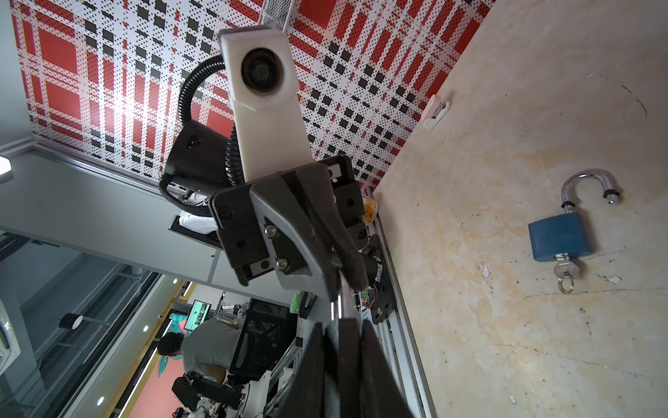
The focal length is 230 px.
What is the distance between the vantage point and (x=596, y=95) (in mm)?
261

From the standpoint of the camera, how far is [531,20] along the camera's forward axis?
38.2cm

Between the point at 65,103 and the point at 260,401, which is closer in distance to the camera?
the point at 65,103

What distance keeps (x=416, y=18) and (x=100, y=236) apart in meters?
1.218

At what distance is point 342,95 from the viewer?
63.9 cm

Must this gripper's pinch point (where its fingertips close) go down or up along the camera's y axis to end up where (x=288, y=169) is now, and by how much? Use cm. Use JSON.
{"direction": "up", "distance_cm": 7.2}

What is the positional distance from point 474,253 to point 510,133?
0.176 m

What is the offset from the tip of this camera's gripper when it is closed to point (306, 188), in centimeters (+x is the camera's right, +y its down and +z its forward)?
(-1.7, -5.9, 3.8)

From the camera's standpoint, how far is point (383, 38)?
22.62 inches

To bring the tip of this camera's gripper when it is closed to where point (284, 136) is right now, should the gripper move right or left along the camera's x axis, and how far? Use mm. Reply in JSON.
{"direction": "left", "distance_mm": 34}

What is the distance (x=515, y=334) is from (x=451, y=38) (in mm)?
615

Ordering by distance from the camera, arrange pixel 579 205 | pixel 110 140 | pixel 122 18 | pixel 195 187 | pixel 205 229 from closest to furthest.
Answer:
pixel 195 187 → pixel 579 205 → pixel 205 229 → pixel 122 18 → pixel 110 140

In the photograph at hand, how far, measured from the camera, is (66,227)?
0.829 m

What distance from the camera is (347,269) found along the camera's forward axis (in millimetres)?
94

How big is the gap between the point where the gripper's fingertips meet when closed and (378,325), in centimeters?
42.2

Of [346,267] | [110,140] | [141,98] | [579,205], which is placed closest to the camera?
[346,267]

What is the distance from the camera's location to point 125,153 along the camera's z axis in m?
0.695

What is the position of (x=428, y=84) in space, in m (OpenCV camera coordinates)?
(0.242, -0.301, 0.632)

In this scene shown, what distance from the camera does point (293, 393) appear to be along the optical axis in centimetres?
6.2

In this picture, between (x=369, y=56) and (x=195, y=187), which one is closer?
(x=195, y=187)

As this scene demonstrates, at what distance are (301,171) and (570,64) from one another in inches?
15.17

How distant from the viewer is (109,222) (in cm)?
82.5

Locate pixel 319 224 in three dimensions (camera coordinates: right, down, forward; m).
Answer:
(-0.009, 0.009, 0.115)

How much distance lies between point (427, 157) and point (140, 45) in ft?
2.364

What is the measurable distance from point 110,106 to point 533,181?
947 millimetres

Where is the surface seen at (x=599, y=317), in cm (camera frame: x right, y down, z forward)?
(22.4, 9.1, 20.1)

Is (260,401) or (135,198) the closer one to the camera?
(135,198)
